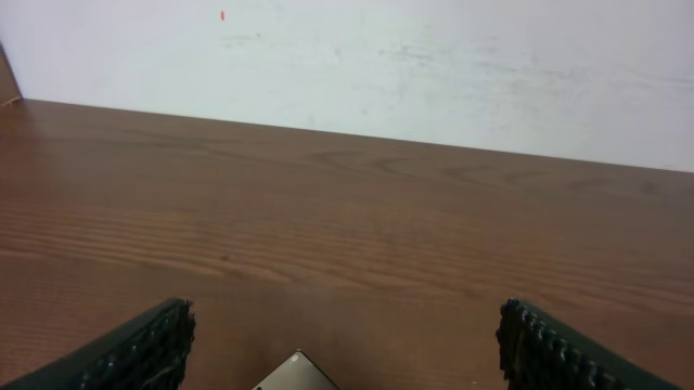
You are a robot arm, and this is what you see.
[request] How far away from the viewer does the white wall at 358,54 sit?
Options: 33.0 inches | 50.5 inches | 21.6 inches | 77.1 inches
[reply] 21.6 inches
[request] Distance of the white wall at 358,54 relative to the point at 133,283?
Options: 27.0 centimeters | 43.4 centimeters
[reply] 43.4 centimeters
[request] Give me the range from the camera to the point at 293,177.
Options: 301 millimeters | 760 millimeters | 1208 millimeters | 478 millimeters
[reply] 478 millimeters
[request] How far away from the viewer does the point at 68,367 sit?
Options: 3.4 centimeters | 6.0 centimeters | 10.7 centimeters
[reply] 6.0 centimeters
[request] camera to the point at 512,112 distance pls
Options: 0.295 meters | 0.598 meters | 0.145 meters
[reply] 0.598 meters
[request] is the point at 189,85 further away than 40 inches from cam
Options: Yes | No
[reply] No
